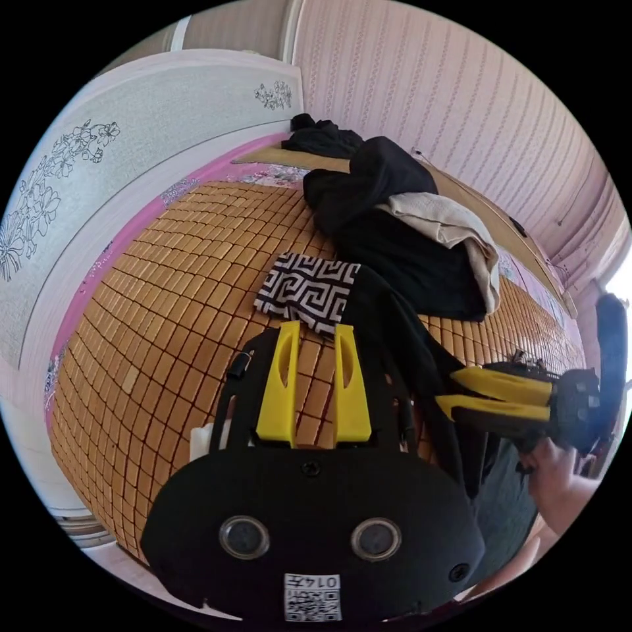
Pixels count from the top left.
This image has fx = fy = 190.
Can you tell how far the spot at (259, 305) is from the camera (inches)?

9.5 inches.

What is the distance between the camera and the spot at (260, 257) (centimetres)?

28.7 centimetres.

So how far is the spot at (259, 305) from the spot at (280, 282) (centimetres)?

4.6 centimetres.

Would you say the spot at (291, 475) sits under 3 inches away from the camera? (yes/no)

Yes.

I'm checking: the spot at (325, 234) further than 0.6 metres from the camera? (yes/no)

No.

